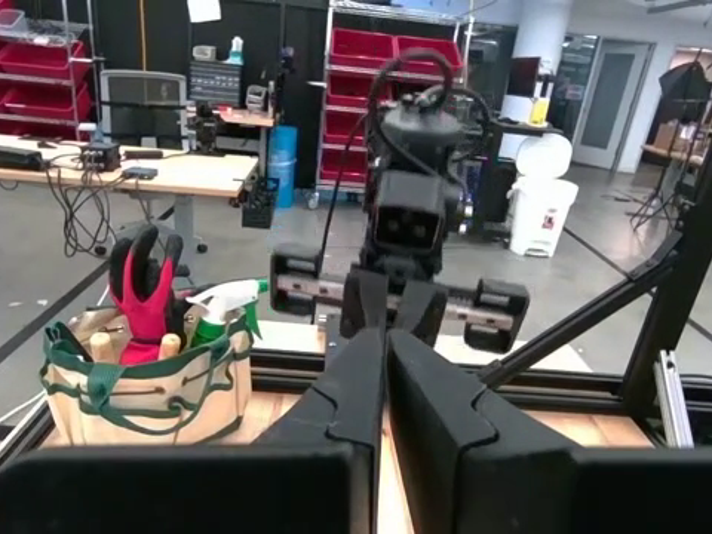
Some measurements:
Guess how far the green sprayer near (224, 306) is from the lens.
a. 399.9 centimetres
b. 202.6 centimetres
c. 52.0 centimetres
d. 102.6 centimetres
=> c
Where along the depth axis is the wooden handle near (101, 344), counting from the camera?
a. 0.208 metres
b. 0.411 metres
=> b
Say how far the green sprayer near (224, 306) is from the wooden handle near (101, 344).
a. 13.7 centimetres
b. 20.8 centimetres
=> a
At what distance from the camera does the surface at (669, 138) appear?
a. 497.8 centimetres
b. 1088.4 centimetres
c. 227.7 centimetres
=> a
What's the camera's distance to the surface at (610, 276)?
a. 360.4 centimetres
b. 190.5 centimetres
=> a
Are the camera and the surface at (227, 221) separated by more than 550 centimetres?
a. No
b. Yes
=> a
